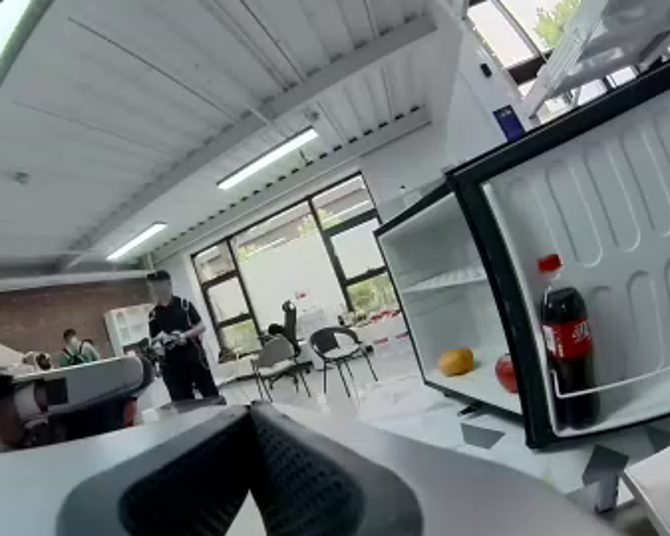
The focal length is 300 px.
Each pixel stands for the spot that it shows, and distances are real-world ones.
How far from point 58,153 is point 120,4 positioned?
4.724 ft

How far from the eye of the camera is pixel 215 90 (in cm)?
204.2

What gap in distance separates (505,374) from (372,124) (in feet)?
12.872

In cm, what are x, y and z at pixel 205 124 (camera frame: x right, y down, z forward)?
(-112.9, -133.7, 239.4)

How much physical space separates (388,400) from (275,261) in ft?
10.940

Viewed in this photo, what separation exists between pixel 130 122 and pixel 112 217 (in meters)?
1.682

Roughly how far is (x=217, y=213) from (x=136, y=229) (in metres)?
1.206

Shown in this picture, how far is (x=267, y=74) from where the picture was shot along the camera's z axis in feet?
7.063

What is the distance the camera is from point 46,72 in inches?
41.47

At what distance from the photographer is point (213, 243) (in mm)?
4082

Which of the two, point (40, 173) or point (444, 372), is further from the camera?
point (40, 173)

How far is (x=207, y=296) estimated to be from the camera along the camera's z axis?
4072 mm

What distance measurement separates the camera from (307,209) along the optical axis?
4.048 metres

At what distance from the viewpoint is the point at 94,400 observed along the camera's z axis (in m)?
0.166

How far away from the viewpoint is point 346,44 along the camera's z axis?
2.202 m

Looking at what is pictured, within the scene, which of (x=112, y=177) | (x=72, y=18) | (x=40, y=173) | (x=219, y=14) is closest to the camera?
(x=72, y=18)

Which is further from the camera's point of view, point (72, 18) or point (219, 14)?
point (219, 14)

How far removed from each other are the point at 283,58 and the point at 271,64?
10.6 centimetres

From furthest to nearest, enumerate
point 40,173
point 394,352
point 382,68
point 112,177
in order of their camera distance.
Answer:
point 394,352
point 382,68
point 112,177
point 40,173

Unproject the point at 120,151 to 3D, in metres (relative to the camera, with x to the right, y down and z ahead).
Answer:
(-1.879, -1.067, 2.125)

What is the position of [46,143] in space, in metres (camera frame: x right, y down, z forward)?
(-2.173, -0.987, 1.526)

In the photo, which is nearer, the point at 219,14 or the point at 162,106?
the point at 219,14

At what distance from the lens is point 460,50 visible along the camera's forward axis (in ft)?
7.827
